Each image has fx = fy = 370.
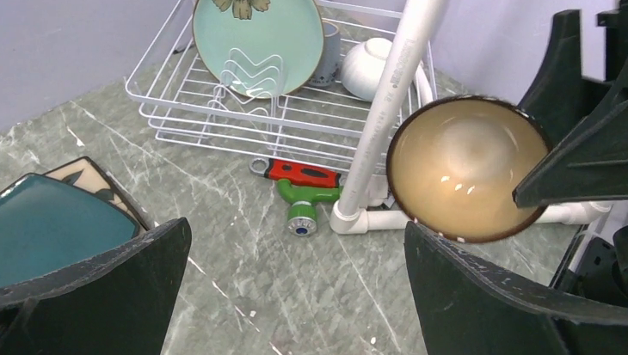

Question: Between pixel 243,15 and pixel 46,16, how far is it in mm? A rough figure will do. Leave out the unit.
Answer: 263

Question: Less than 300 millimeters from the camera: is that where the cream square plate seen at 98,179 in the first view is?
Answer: no

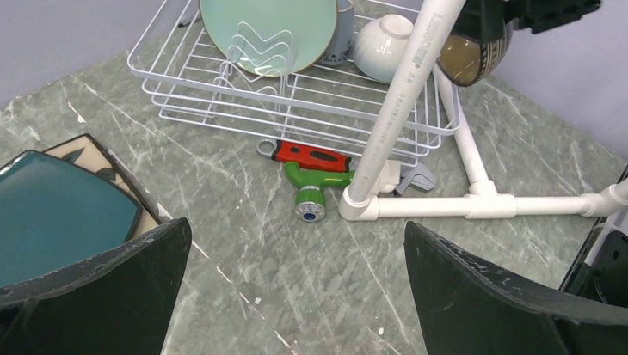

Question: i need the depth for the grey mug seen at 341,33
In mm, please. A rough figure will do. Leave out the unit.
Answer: 572

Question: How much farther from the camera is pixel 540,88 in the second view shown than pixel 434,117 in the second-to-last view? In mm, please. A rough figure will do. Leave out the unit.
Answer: 402

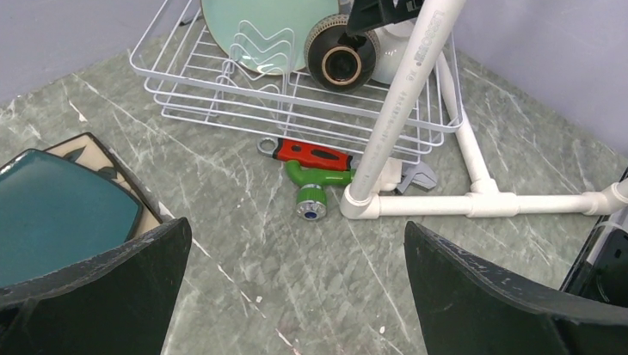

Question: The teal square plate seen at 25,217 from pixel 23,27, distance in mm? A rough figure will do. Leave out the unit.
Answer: 258

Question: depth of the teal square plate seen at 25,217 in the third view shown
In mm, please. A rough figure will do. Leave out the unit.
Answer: 400

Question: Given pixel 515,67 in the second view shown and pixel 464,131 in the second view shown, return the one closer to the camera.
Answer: pixel 464,131 in the second view shown

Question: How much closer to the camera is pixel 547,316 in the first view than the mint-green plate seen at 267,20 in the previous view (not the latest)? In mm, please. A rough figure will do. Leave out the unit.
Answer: 491

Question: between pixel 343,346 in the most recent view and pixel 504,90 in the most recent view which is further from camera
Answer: pixel 504,90 in the most recent view

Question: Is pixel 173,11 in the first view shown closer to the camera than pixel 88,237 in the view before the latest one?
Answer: no

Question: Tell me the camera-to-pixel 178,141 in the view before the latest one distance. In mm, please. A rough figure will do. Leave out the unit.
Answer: 517

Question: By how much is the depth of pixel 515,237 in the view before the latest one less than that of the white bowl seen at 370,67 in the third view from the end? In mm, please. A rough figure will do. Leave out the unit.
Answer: 99

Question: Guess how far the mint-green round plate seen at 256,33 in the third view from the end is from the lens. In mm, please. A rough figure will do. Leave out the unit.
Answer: 573

